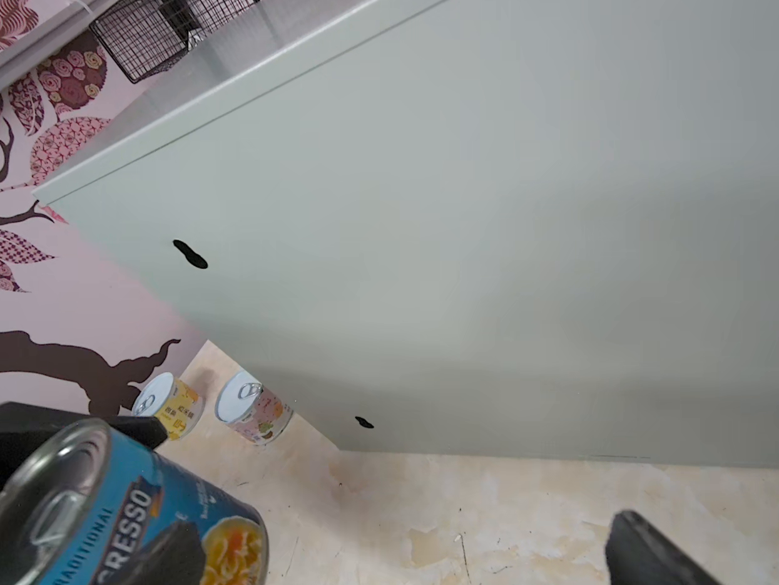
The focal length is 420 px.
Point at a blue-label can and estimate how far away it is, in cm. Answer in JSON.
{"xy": [92, 496], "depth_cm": 16.9}
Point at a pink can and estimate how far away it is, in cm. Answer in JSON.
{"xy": [251, 411], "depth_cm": 50.4}
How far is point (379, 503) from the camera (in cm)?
41.6
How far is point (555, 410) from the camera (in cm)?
30.3
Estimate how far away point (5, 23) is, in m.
0.58
